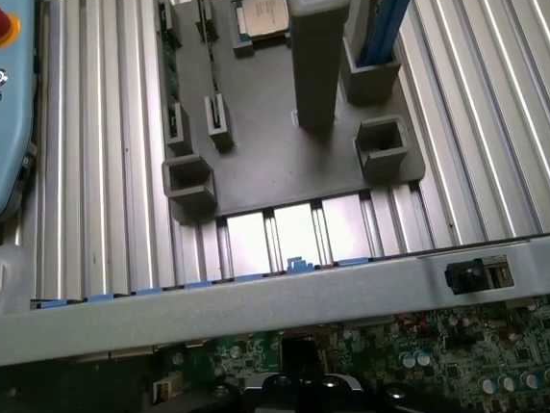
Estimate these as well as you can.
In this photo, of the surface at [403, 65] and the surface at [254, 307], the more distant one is the surface at [403, 65].
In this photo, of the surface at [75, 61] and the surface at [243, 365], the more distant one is the surface at [75, 61].
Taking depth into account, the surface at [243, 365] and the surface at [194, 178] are 14.6 centimetres apart.
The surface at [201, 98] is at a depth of 33.6 centimetres.
